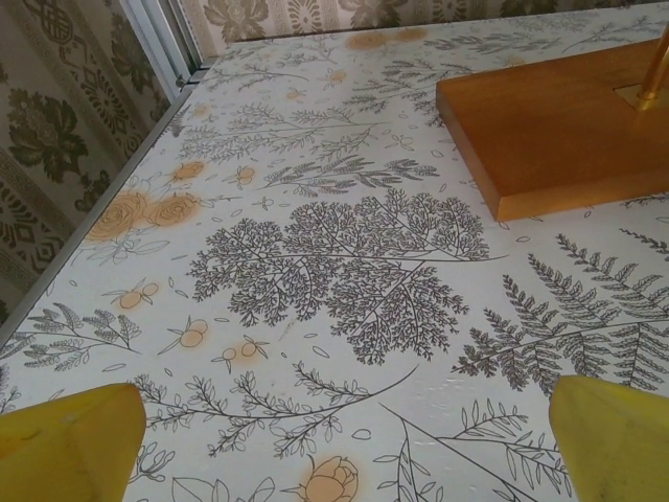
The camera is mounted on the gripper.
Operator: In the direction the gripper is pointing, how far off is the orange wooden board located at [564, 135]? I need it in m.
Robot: 0.156 m
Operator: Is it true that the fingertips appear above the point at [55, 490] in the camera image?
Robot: Yes
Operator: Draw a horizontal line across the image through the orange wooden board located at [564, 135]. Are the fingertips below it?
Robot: Yes
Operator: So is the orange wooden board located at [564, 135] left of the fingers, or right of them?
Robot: Right
